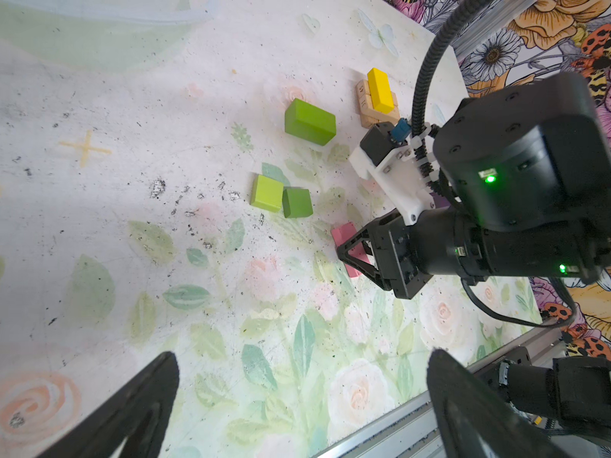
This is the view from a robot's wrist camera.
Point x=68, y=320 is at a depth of 182 millimetres.
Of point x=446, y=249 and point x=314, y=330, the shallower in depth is point x=446, y=249.
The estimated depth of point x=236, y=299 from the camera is 245 millimetres.
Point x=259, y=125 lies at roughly 306 millimetres from the camera.
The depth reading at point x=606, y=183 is 123 millimetres.
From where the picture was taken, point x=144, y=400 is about 77 millimetres away.
